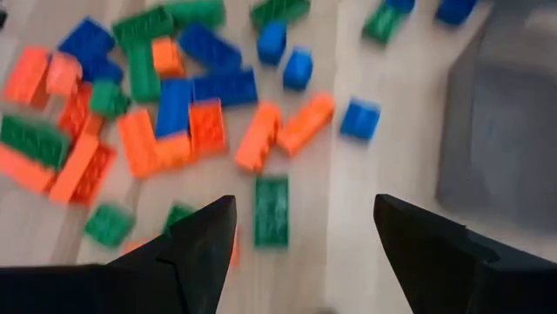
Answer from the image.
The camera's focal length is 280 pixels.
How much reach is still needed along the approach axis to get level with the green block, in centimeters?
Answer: 12.4 cm
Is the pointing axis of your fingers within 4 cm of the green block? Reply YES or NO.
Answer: NO
